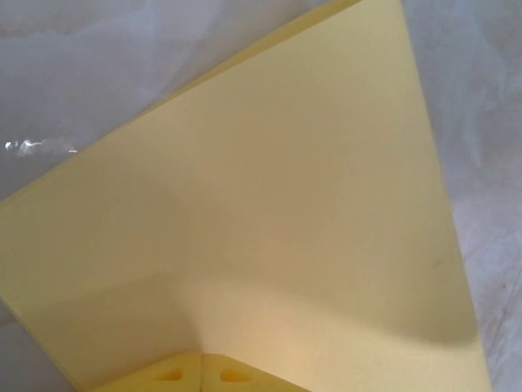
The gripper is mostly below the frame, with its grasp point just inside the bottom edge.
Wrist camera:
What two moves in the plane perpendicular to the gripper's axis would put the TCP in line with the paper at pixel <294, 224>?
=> right: 2.0 cm; up: 2.8 cm
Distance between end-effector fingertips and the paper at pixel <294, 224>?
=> 3.8 cm
